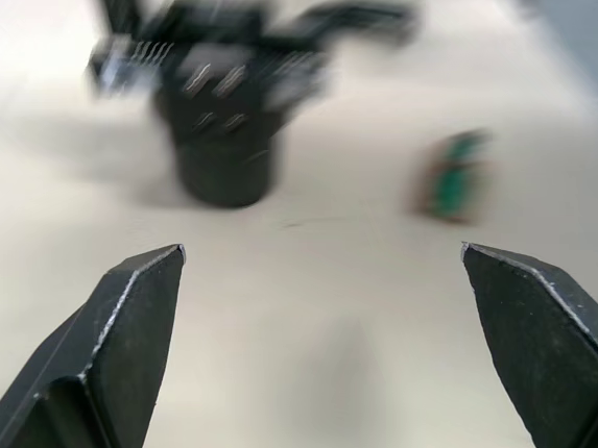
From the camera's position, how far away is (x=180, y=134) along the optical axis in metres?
0.151

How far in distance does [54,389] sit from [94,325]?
0.42 inches

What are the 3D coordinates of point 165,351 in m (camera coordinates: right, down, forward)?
(-0.028, 0.027, 0.084)

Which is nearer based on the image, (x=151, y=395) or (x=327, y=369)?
(x=151, y=395)

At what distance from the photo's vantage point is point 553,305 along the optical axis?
0.068 metres

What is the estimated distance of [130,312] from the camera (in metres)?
0.067

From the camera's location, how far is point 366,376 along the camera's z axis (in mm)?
133

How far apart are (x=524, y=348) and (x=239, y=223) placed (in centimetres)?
12.1

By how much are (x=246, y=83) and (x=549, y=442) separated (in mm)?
121

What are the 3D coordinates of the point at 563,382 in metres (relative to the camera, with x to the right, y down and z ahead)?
(0.043, 0.026, 0.065)

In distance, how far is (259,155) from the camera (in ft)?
0.526

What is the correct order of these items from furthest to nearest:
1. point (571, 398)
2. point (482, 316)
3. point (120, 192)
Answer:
point (120, 192) → point (482, 316) → point (571, 398)

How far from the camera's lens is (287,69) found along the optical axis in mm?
137

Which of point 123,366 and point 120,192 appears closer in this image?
point 123,366

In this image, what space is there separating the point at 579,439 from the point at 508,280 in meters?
0.029

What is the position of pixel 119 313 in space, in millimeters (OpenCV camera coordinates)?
(-29, 14, 64)

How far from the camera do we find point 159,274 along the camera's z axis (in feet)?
0.267

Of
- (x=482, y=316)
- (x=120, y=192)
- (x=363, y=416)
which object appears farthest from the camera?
(x=120, y=192)

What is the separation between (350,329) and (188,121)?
0.094 meters

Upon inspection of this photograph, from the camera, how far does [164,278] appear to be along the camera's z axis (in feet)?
0.279

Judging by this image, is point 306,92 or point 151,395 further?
point 306,92

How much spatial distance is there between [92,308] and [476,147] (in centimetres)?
20.3

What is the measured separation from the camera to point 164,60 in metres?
0.138
